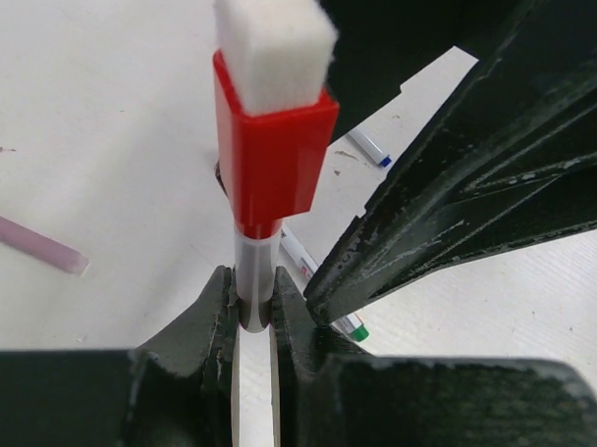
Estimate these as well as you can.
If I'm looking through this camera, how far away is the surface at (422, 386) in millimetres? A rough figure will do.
33 mm
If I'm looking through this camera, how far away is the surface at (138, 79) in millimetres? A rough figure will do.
272 mm
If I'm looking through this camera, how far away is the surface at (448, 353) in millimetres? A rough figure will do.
270 mm
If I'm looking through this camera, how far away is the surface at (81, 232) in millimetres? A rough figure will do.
230 mm
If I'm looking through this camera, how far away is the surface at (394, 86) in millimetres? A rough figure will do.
120 mm
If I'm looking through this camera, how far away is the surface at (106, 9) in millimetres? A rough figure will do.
283 mm
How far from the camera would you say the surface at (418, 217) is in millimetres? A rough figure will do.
71 mm
